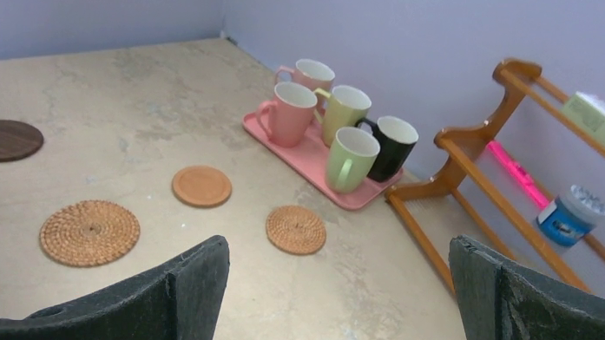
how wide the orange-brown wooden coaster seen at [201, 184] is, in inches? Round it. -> Maybe 3 in.
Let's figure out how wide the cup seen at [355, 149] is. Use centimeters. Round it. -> Probably around 7 cm.
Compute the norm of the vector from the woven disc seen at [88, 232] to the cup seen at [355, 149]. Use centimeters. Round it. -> Just about 42 cm.
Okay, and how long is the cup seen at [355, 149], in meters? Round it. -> Around 0.12 m, longest side.
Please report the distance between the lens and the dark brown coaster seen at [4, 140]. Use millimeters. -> 532 mm, roughly.
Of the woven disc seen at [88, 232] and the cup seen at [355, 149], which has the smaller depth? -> It's the woven disc.
